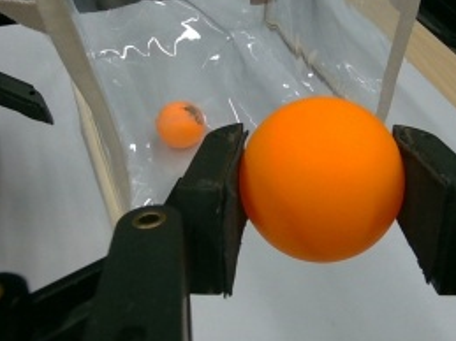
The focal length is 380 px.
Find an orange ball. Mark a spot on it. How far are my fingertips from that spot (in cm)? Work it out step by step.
Where the fingertips would meet: pixel (316, 155), depth ≈ 11.2 cm
Orange ball: pixel (178, 122), depth ≈ 31.3 cm
Ahead = object depth - fingertip depth = 31.3 - 11.2 = 20.1 cm
Right of the fingertips ≈ -9.7 cm
Down from the fingertips ≈ -1.5 cm
Total distance = √(ahead² + right² + down²) = √(20.1² + (-9.7)² + (-1.5)²) = 22.4 cm
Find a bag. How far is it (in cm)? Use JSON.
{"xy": [217, 14], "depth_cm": 45.7}
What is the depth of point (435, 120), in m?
0.40
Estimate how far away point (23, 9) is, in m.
0.17
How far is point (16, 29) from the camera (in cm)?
40.6
